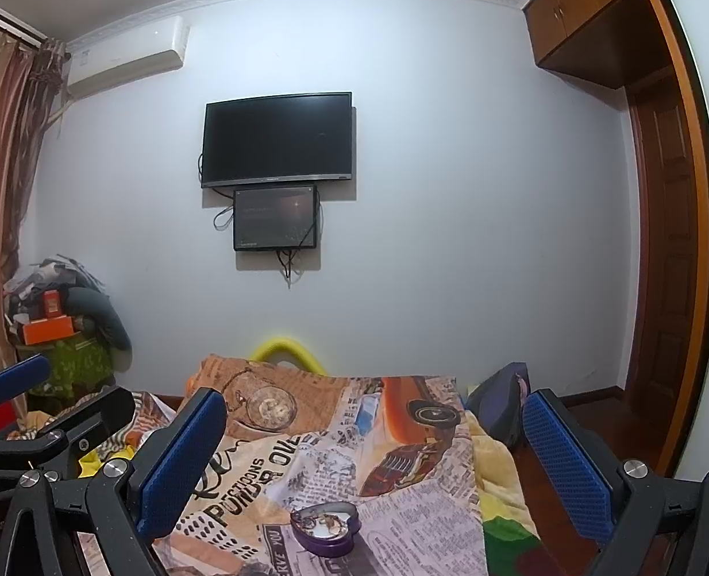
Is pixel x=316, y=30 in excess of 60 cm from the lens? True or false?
true

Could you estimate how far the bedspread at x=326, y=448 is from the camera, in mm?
643 mm

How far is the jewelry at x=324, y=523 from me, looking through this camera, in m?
0.437 m

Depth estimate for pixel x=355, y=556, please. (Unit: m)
0.378 m

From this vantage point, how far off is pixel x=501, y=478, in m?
0.625 m

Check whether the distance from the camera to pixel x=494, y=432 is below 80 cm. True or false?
false

